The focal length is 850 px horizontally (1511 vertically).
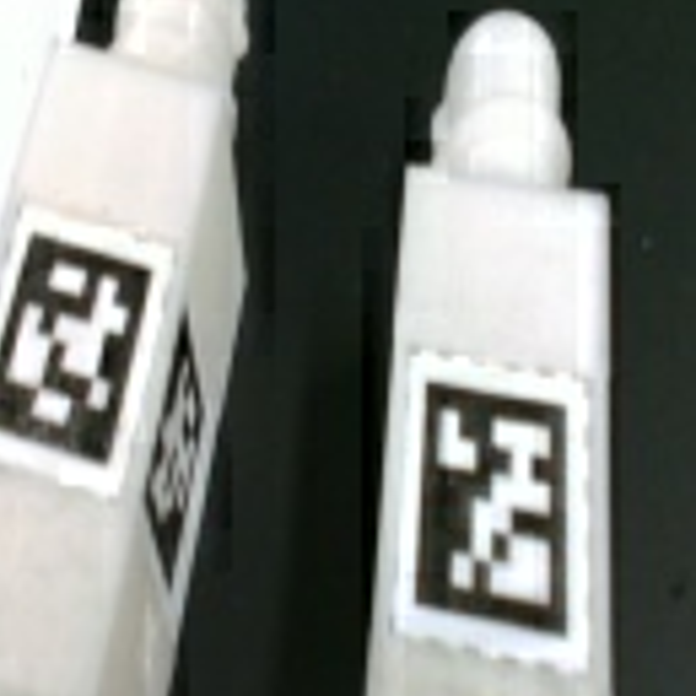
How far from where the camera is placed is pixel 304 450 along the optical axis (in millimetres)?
152

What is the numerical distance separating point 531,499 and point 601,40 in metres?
0.088

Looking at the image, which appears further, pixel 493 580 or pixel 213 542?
pixel 213 542

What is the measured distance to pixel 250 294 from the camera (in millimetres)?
164

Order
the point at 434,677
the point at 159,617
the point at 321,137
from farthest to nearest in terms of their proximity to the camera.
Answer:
1. the point at 321,137
2. the point at 159,617
3. the point at 434,677

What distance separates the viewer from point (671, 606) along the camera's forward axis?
0.143 metres

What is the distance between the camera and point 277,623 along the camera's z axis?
14.2 centimetres

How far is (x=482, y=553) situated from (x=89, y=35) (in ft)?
0.382

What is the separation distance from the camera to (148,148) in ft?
0.445

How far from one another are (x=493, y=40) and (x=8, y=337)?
0.084 metres

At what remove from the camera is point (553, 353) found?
0.123 m

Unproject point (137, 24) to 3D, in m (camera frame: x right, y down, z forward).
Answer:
(-0.036, -0.031, 0.147)

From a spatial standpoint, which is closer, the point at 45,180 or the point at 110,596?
the point at 110,596

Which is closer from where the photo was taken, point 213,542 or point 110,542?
point 110,542

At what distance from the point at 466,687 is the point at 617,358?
66 mm

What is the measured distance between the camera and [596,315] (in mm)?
125

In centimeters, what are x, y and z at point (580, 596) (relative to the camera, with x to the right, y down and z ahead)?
(3.0, 1.8, 11.1)

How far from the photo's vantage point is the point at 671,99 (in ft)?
0.584

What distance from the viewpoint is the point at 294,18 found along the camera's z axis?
0.187 m

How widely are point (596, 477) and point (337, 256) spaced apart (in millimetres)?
65

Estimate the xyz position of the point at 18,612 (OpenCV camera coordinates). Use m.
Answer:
(-0.043, 0.019, 0.110)

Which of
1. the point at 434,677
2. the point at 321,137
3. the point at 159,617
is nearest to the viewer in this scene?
the point at 434,677

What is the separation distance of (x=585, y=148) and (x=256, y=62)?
69mm
